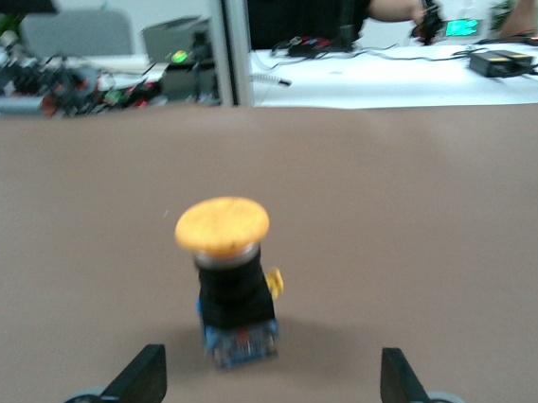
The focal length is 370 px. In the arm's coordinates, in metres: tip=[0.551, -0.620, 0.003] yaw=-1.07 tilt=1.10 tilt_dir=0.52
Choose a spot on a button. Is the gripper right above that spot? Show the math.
Button: pixel (228, 285)
Going straight down, the gripper lands at: (275, 380)
Offset right in the image ~ -0.017 m
Offset up in the image ~ 0.016 m
Image right, in the arm's axes = (cos(yaw), sin(yaw)) = (cos(-1.07), sin(-1.07)) = (0.480, -0.877)
Image up, in the arm's axes = (-sin(yaw), cos(yaw)) = (0.877, 0.480)
Move = offset right * image right + offset up * image up = -0.017 * (0.480, -0.877) + 0.016 * (0.877, 0.480) = (0.006, 0.023) m
Target = tip + move = (0.551, -0.620) + (0.006, 0.023) = (0.557, -0.597) m
Distance to move = sqrt(0.006**2 + 0.023**2) = 0.024 m
Lined up (within 0.02 m)? 0.024 >= 0.02, so no
